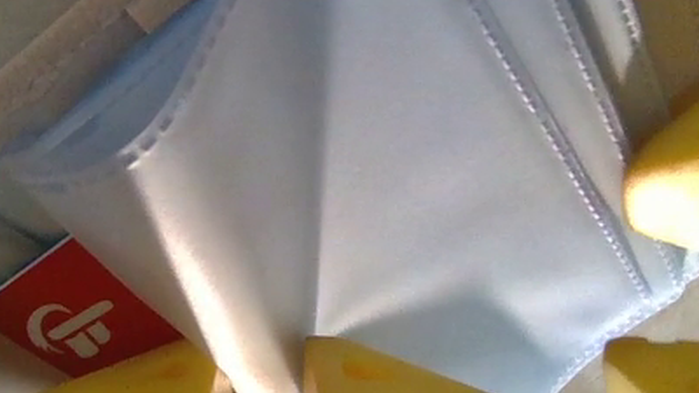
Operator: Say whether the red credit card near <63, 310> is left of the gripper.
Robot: yes
